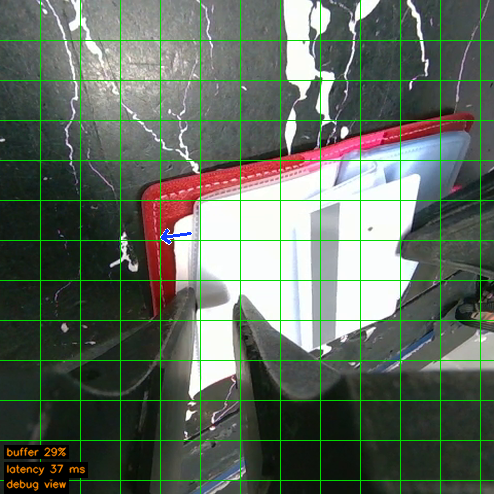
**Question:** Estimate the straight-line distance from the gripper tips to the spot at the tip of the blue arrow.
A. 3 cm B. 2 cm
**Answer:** A.

